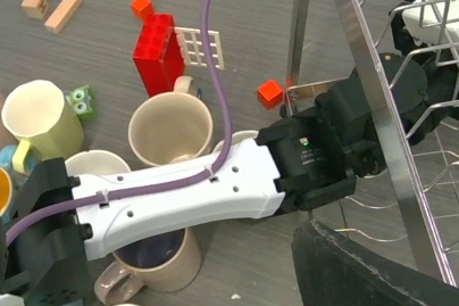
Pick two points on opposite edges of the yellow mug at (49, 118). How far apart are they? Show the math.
Physical size: about 7.9 cm
Opposite edges: (13, 133), (72, 110)
Size in the image = sqrt((72 - 13)^2 + (133 - 110)^2) = 63 px
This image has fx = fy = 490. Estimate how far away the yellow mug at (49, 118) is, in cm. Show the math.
Distance = focal length * physical size / size in the image = 490 * 7.9 / 63 = 61.4 cm
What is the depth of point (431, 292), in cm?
8.8
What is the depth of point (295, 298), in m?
0.57
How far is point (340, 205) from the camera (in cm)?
59.9
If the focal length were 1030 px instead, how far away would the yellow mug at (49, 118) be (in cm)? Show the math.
Distance = focal length * physical size / size in the image = 1030 * 7.9 / 63 = 129.2 cm
